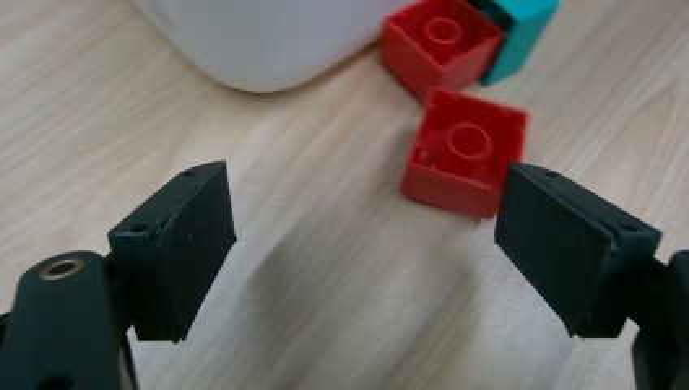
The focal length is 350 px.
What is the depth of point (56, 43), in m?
0.157
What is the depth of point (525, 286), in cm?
11.0
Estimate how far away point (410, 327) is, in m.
0.105
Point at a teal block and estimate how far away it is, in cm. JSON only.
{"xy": [520, 17], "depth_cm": 11.9}
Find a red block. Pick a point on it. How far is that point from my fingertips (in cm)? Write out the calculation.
Where the fingertips would meet: at (360, 179), depth ≈ 10.8 cm
Red block: at (467, 147), depth ≈ 11.7 cm
Forward = object depth - fingertip depth = 11.7 - 10.8 = 0.9 cm
Right of the fingertips ≈ 3.6 cm
Down from the fingertips ≈ -1.1 cm
Total distance = √(forward² + right² + down²) = √(0.9² + 3.6² + (-1.1)²) = 3.9 cm
